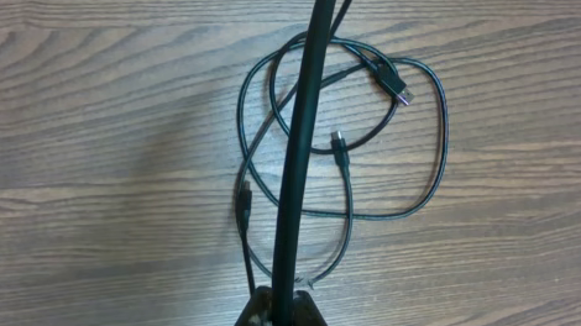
Measured from the camera, the spot at pixel 301,41 is 0.35m away.
Measured from the camera, the closer of the spot at pixel 66,132 and the spot at pixel 491,20 is the spot at pixel 66,132.
The estimated distance from the spot at pixel 340,17 to the spot at pixel 281,17 is 0.05m.
The spot at pixel 340,17 has a depth from the camera of 0.35m.
